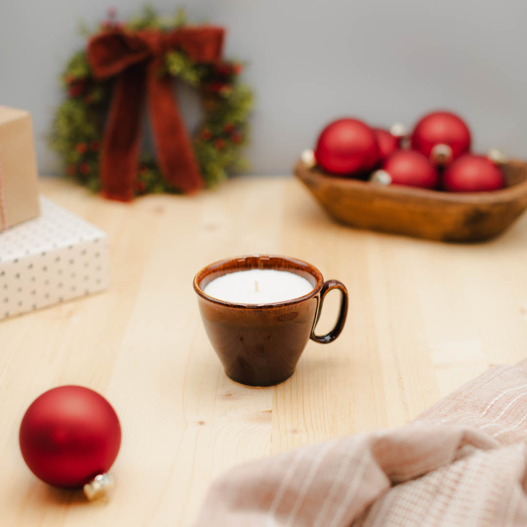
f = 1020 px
The physical width of the bow ribbon tail at pixel (123, 134) comes out to 3.9 centimeters.
The brown ceramic mug at pixel (265, 324) has a width of 9.5 centimeters.
The real-world distance between the christmas wreath at pixel (121, 103) and the brown ceramic mug at pixel (265, 324) is approximately 44.0 centimeters.
